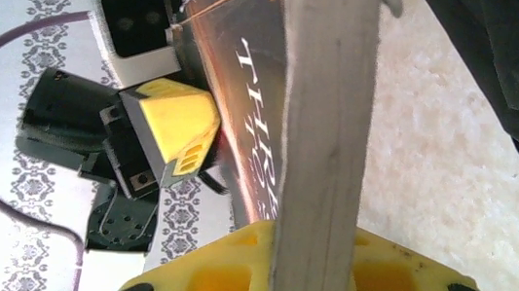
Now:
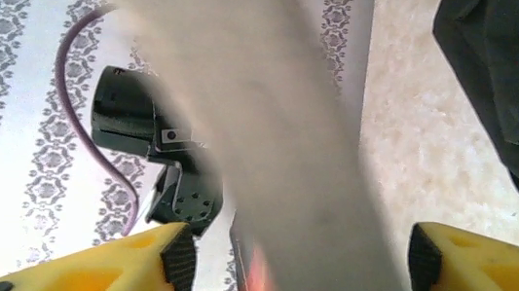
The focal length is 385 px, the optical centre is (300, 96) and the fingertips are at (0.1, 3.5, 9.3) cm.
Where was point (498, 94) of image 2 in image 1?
[497, 57]
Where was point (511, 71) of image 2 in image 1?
[512, 31]
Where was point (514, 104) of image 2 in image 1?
[517, 68]
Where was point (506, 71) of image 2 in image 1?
[506, 31]
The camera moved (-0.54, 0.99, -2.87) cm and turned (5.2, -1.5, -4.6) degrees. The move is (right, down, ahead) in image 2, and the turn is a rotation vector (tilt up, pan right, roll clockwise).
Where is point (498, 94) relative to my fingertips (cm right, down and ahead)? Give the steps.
In image 1: (497, 57)
Lens distortion: small
Corrected for the turn = (497, 57) rotated by (-5.2, 1.5, 4.6) degrees = (510, 108)
Disparity in y = 108 - 94 = 14 px
Pixels from centre = 108 - 96 = 12 px
Depth = (focal length × move down - pixels from centre × move ahead) / disparity = (385 × 0.99 - 12 × (-2.87)) / 14 = (381.15 - (-34.44)) / 14 = 415.59 / 14 = 29.7 cm
Right of the camera ≈ 15.5 cm
Down from the camera ≈ -0.1 cm
Offset = (right, down, depth) - fingertips = (15.5, -0.1, 29.7) - (0.1, 3.5, 9.3) = (15.4, -3.6, 20.4) cm
Between the fingers? no
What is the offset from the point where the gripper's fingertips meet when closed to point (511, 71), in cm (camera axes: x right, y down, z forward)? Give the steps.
In image 1: (512, 31)
Lens distortion: small
Corrected for the turn = (512, 31) rotated by (-5.2, 1.5, 4.6) degrees = (526, 83)
Disparity in x = 526 - 511 = 15 px
Pixels from centre = 526 - 300 = 226 px
Depth = (focal length × move right - pixels from centre × move ahead) / disparity = (385 × (-0.54) - 226 × (-2.87)) / 15 = (-207.9 - (-648.62)) / 15 = 440.72 / 15 = 29.4 cm
Right of the camera ≈ 16.3 cm
Down from the camera ≈ -1.9 cm
Offset = (right, down, depth) - fingertips = (16.3, -1.9, 29.4) - (0.1, 3.5, 9.3) = (16.2, -5.4, 20.1) cm
Between the fingers? no
